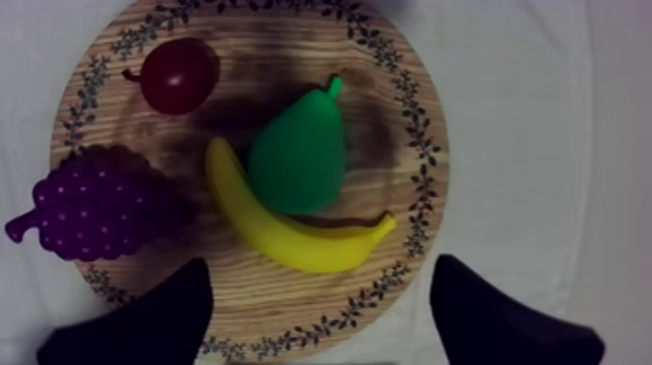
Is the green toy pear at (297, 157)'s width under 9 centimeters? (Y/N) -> Y
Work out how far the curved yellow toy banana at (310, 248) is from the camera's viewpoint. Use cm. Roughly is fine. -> Maybe 26 centimeters.
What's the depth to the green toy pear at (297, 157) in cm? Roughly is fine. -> 23 centimeters.
